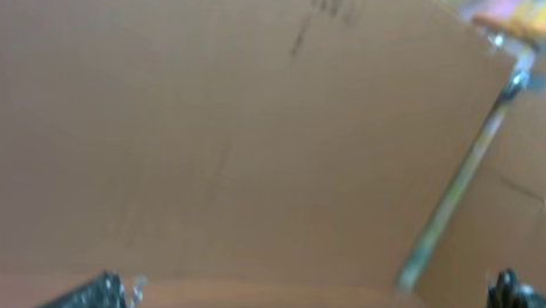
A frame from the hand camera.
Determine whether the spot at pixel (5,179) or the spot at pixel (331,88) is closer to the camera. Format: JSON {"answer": "spot at pixel (5,179)"}
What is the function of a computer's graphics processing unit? It performs the calculations needed to render images and video, and it can also handle other highly parallel tasks.
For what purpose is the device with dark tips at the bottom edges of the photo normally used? Grasping and holding objects
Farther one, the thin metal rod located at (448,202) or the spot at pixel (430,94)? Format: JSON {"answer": "thin metal rod located at (448,202)"}
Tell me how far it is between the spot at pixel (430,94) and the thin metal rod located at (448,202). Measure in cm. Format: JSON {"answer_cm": 37.6}
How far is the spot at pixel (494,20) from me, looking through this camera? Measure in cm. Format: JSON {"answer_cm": 115.9}
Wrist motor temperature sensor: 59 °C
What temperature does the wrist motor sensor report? 59 °C
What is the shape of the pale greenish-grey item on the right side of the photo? Long, thin and straight
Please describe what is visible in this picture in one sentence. The blurry picture shows a broad, plain brown surface with a thin, pale rod running diagonally on the right, a patch of bright colours in the upper right corner, and dark gripper tips at the lower edges.
